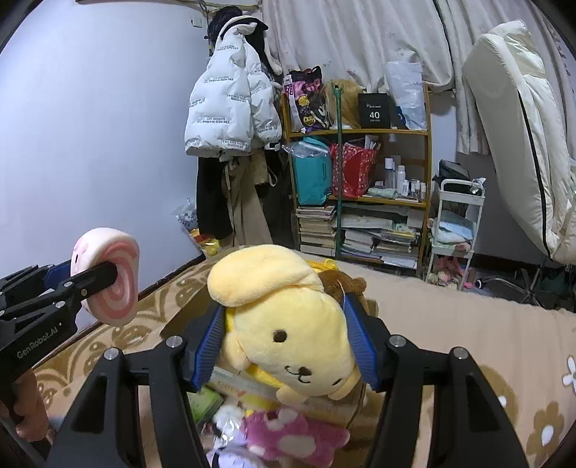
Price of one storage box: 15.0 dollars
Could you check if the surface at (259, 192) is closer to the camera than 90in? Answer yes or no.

yes

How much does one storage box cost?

One storage box costs 15.0 dollars.

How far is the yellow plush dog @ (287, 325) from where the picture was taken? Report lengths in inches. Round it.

4in

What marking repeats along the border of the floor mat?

The border has a row of small white paw-like prints.

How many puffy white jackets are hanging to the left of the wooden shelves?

There is one puffy white jacket hanging there.

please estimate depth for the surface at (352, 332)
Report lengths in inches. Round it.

4in

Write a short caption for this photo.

A gripper reaches over a box of soft toys in a cluttered room with shelves and hanging coats.

